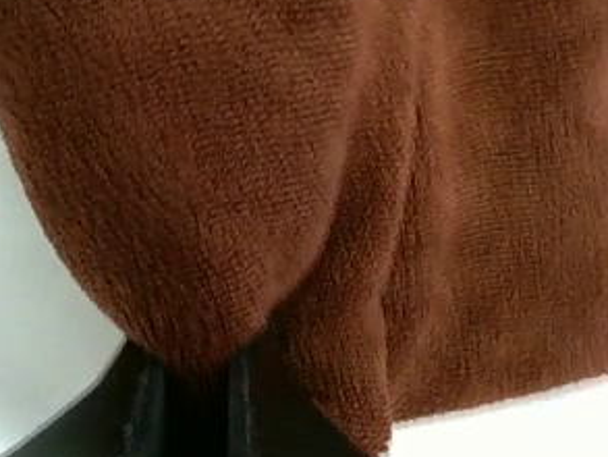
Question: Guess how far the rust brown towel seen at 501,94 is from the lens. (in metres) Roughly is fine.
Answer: 0.15 m

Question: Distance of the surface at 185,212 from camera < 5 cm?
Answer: No

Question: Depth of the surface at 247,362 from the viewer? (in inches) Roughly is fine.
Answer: 4 in

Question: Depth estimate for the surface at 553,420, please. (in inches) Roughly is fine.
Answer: 7 in

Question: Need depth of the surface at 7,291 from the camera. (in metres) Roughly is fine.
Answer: 0.15 m

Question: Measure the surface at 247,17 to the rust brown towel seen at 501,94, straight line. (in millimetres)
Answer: 50 mm

